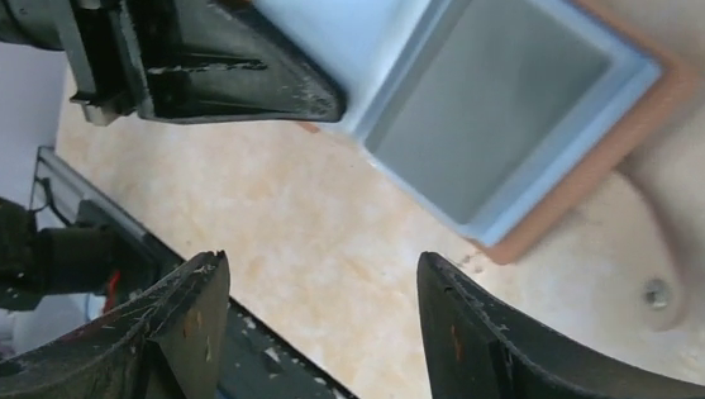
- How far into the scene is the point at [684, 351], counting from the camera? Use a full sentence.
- Measured from the camera, the point at [684, 351] is 19.2 cm away.
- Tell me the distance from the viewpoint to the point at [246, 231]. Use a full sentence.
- The camera is separated from the point at [246, 231] by 37.9 cm.
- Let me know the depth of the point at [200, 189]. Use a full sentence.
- In camera coordinates, the point at [200, 189] has a depth of 42.6 cm.
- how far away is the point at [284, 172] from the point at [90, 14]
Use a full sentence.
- The point at [284, 172] lies at a distance from the point at [90, 14] of about 17.0 cm.
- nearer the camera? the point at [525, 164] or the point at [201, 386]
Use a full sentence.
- Of the point at [525, 164] and the point at [201, 386], nearest the camera position is the point at [201, 386].
